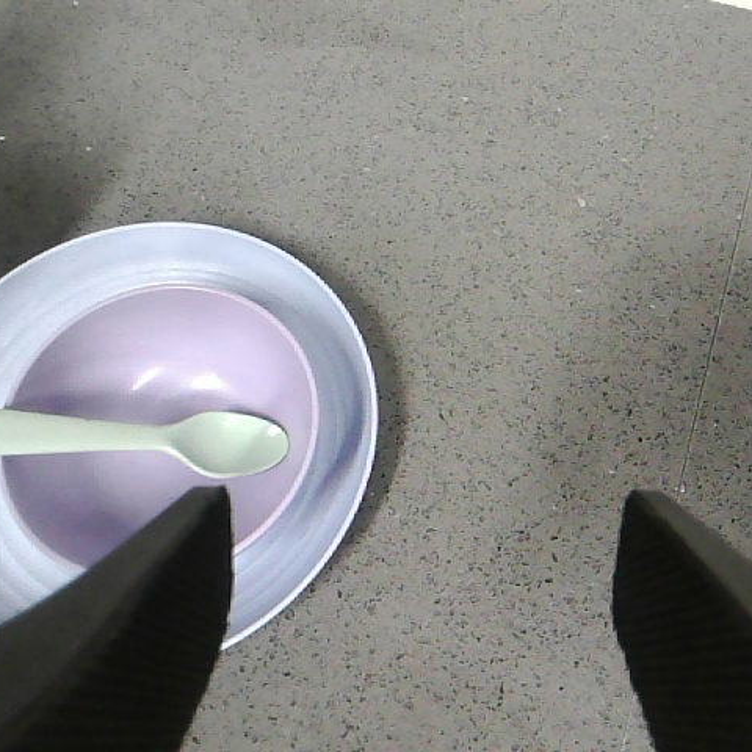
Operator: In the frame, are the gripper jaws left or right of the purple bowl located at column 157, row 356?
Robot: right
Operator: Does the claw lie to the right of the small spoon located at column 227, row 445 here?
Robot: Yes
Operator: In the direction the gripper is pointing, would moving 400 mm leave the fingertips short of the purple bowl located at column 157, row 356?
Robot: No
